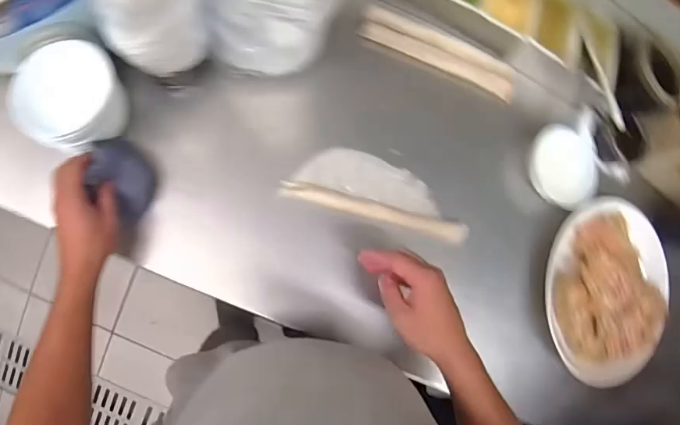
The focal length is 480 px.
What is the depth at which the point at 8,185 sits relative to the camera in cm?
55.8

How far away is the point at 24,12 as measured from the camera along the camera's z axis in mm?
375

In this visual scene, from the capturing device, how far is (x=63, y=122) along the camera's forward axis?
42.6 cm

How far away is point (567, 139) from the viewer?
64.5cm

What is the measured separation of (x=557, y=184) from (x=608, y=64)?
21.7 cm

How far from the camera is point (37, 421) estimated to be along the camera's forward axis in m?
0.320

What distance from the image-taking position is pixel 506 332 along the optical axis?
66.5 centimetres

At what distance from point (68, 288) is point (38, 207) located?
206mm

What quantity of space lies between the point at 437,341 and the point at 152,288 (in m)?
1.140

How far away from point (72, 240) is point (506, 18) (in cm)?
61.6

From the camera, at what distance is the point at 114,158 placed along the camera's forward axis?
50.8 cm

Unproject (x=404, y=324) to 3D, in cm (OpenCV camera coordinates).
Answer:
(6.6, 10.9, 46.8)

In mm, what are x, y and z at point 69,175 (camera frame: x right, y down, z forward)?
(-289, -47, 463)

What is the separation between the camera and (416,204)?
0.610 metres

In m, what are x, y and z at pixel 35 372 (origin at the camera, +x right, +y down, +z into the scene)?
(-0.270, 0.141, 0.351)

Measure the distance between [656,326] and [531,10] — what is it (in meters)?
0.479

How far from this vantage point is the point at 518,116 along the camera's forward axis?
0.681 metres
